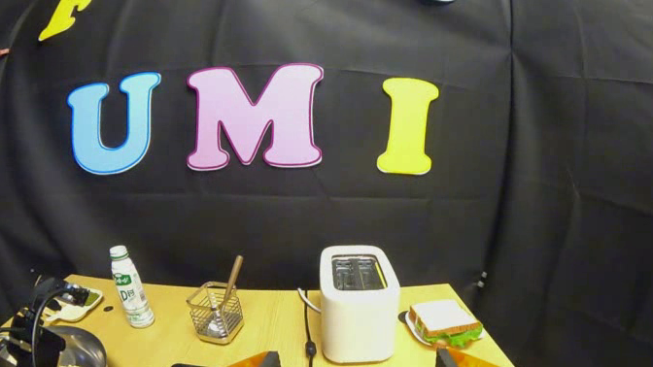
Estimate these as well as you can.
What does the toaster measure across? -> roughly 0.120 meters
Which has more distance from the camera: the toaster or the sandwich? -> the sandwich
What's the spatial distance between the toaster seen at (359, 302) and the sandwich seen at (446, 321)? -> roughly 0.199 meters
